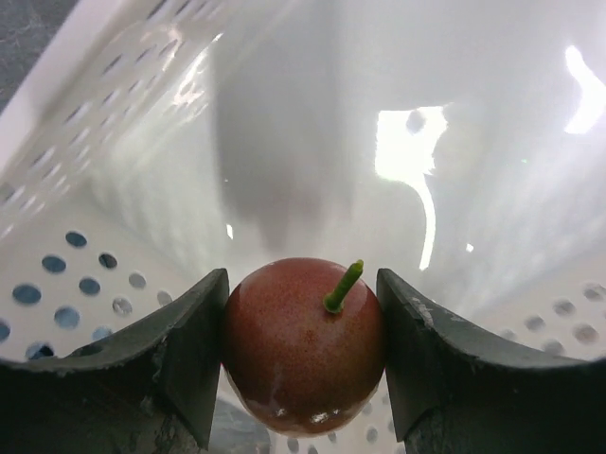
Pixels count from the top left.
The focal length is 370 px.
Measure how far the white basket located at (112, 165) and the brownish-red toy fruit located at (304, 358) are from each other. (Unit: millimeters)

The straight-line distance between the white basket located at (112, 165) and the brownish-red toy fruit located at (304, 358) is 112 mm.

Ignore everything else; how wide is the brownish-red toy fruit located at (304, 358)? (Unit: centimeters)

The width of the brownish-red toy fruit located at (304, 358) is 4.9 cm.

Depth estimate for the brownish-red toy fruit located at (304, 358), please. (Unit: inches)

The z-distance from the camera to the brownish-red toy fruit located at (304, 358) is 3.9 in.

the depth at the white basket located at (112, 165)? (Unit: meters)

Seen from the camera, the white basket located at (112, 165) lies at a depth of 0.150 m.

